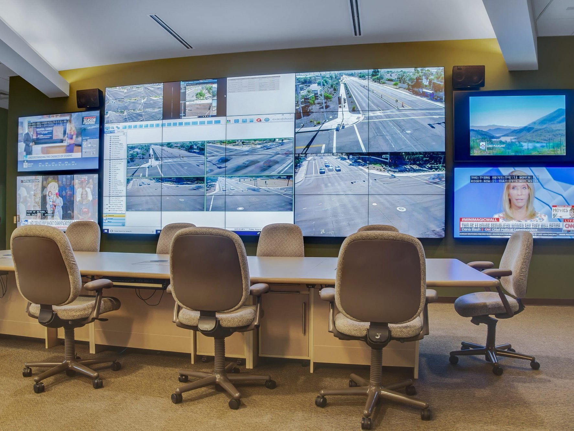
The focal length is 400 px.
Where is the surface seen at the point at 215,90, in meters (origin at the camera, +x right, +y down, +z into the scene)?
(-1.01, -1.76, 5.57)

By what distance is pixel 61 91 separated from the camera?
6093 millimetres

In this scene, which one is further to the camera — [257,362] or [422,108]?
[422,108]

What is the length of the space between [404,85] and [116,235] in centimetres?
461

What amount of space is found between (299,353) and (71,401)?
151 cm

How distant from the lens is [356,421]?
2.15 metres

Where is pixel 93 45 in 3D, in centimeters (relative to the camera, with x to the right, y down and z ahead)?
(-270, -236, 549)

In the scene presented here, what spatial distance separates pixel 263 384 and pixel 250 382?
9cm

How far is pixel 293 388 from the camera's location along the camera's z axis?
257cm

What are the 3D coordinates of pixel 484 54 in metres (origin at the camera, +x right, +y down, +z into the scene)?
(2.55, -2.08, 5.15)

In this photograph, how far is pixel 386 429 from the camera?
207 centimetres

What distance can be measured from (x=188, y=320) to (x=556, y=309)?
183 inches

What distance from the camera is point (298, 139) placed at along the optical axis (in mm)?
5315

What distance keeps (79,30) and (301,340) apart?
4.88m

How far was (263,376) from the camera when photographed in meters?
2.53

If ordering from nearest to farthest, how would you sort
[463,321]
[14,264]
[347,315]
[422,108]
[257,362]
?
[347,315] < [14,264] < [257,362] < [463,321] < [422,108]

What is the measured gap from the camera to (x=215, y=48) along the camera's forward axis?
5542mm

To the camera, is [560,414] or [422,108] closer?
[560,414]

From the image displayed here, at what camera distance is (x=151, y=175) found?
5714 mm

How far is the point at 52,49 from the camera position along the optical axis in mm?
5637

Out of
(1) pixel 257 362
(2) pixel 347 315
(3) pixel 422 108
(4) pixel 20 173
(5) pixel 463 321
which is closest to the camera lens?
(2) pixel 347 315

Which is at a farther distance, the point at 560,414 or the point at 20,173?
the point at 20,173

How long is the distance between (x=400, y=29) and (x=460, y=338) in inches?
146
